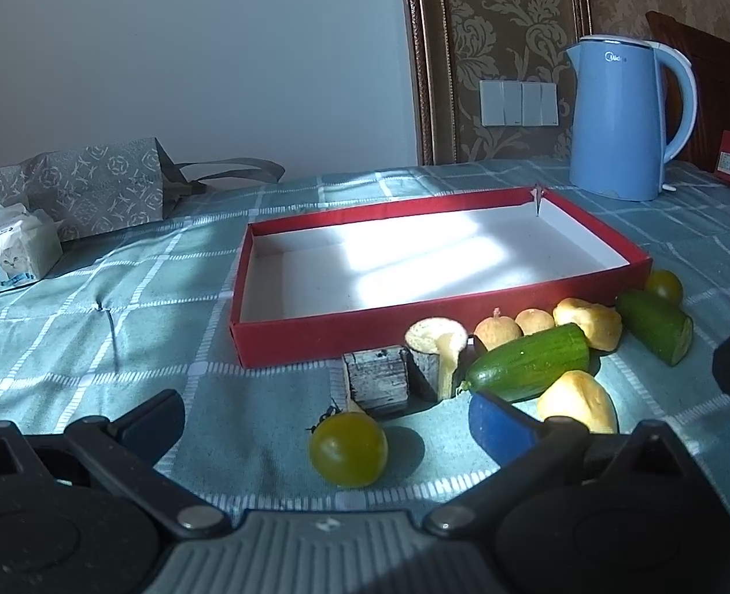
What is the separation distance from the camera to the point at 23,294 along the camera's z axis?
38.3cm

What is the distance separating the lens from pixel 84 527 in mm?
48

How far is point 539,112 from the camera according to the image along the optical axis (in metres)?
0.76

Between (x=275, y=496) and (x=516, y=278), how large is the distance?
25.6 cm

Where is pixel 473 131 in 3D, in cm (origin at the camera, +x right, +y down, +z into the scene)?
(21.1, -31.2, 76.4)

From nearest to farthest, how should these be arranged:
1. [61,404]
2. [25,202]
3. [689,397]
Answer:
[689,397] < [61,404] < [25,202]

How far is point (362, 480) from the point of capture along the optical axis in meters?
0.18

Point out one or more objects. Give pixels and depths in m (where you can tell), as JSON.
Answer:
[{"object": "tissue pack", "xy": [3, 254], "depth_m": 0.377}, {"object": "grey patterned bag", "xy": [98, 187], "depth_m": 0.503}, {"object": "green tomato", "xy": [348, 448], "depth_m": 0.175}, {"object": "blue kettle", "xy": [625, 118], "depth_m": 0.481}, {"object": "shallow red tray", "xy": [399, 326]}]

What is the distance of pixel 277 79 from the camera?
0.72 metres

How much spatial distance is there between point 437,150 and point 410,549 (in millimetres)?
784

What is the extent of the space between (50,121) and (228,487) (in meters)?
0.91

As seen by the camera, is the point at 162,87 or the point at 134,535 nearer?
the point at 134,535

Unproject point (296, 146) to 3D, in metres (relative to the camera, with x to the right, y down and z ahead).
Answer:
(-0.129, -0.289, 0.788)

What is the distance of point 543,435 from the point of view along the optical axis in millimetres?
96

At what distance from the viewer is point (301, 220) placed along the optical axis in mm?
414

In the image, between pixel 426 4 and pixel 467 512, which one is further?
pixel 426 4

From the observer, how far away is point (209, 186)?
65.1 centimetres

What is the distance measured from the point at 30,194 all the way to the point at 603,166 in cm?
81.2
